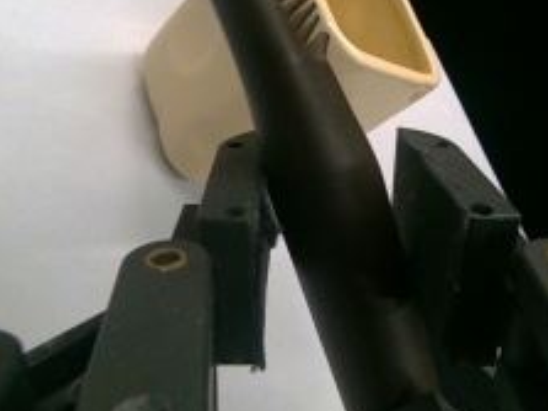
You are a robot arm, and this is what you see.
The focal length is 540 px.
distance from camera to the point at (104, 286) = 21.0 cm.
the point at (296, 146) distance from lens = 9.3 cm.
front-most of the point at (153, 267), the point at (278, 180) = The point at (153, 267).
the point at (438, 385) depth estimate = 8.8 cm.
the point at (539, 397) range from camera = 7.5 cm.
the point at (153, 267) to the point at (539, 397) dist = 5.6 cm.
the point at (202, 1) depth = 22.7 cm.
